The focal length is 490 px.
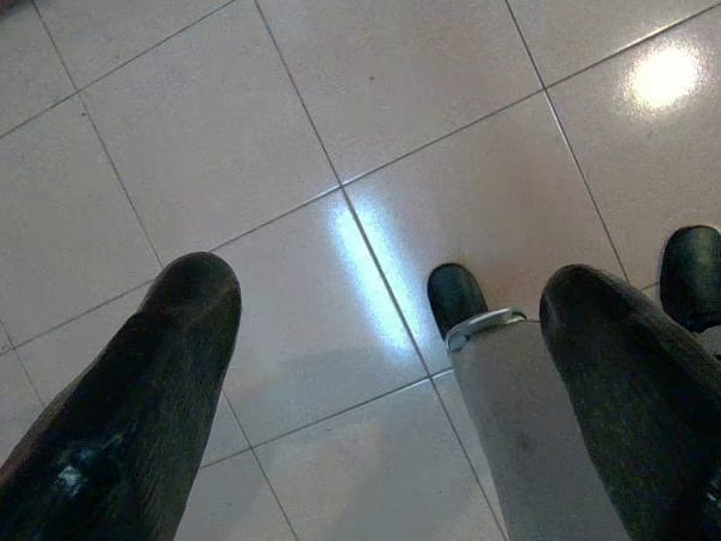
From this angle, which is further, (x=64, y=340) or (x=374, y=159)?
(x=64, y=340)

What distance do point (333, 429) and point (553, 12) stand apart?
0.637 m

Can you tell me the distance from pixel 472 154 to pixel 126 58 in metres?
0.510

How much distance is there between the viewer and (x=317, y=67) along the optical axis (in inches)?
25.40

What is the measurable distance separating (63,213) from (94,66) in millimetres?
226

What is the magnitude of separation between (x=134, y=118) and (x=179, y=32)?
139 millimetres

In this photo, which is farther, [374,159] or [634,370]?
[374,159]

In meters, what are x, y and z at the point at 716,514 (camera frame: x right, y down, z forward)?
(0.042, 0.029, 0.056)

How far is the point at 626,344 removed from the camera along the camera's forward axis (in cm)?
7.3

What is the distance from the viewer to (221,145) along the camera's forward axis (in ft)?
2.223

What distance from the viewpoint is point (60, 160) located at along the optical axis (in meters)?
0.715

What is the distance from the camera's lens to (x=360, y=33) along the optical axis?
632 millimetres

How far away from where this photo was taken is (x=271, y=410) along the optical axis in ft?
2.336

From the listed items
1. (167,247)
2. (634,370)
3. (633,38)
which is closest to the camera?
(634,370)

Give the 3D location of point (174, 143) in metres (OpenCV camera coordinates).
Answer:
(-0.270, -0.184, 0.687)

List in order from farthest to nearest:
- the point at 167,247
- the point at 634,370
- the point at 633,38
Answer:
the point at 167,247 > the point at 633,38 > the point at 634,370

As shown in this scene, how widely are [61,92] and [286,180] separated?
36.9cm

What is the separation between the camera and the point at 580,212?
623mm

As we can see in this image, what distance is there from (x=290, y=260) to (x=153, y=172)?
0.243m

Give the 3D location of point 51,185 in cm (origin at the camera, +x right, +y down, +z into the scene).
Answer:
(-47.4, -13.1, 72.3)

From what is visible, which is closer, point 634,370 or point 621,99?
point 634,370

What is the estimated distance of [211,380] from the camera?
0.087m

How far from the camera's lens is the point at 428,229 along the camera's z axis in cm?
65.2
